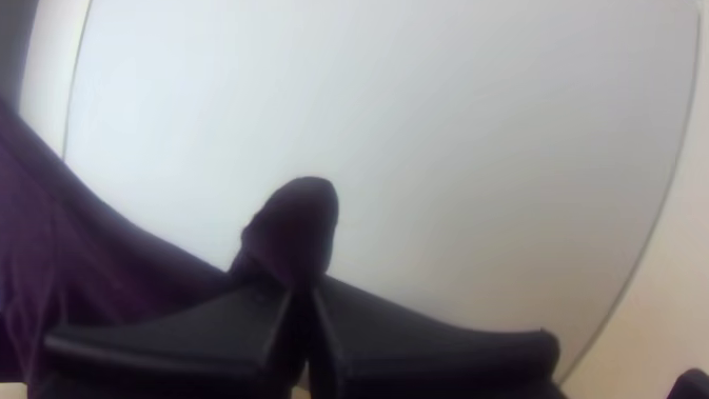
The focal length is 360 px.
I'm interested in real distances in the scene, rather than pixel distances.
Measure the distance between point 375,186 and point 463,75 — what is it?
11.76 inches

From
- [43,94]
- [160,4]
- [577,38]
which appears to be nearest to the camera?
[577,38]

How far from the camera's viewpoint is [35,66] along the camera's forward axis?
941 millimetres

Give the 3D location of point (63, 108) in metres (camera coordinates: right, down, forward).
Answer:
(-1.030, -0.322, 0.957)

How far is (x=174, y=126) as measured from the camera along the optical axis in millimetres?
855

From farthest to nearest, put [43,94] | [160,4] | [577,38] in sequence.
[43,94], [160,4], [577,38]

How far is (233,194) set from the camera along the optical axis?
864 mm

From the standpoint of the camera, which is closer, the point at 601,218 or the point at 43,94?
the point at 601,218

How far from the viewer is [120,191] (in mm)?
966

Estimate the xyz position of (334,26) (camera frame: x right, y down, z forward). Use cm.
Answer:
(-3.4, -36.3, 70.1)

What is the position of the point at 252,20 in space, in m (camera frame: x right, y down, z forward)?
(-0.225, -0.412, 0.734)

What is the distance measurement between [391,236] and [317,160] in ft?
0.764

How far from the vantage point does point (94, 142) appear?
3.120ft

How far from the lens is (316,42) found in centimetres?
71.9

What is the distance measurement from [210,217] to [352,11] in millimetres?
623

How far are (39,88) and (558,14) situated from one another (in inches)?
66.96

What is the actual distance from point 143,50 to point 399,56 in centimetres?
69.6

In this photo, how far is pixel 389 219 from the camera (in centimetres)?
78.8

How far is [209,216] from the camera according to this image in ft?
2.951

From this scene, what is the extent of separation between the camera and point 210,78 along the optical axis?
0.796 meters

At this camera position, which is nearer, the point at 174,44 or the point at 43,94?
the point at 174,44

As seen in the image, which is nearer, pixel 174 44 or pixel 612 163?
pixel 612 163

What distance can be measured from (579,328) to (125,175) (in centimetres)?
135.5
